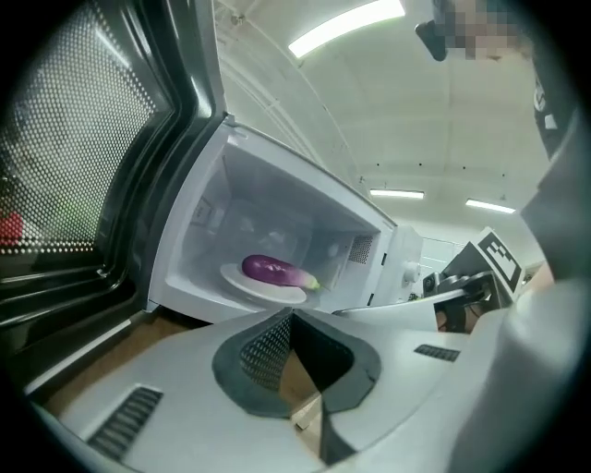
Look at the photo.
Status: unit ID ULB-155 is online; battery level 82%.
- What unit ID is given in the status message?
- ULB-155
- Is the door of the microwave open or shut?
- It is open.
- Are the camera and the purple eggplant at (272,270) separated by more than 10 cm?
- yep
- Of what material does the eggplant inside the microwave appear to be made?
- Apparently smooth, glossy plastic.
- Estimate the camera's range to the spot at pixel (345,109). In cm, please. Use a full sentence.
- The estimated depth of the spot at pixel (345,109) from the camera is 200.2 cm.
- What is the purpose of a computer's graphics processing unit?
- It performs many calculations in parallel, chiefly to render images and video.
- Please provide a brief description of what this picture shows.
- A wide-angle view from a gripper shows an open microwave containing a purple eggplant on a white plate, in a brightly lit room.
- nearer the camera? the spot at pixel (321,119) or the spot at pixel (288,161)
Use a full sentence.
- In the depth comparison of the spot at pixel (321,119) and the spot at pixel (288,161), the closer one is the spot at pixel (288,161).
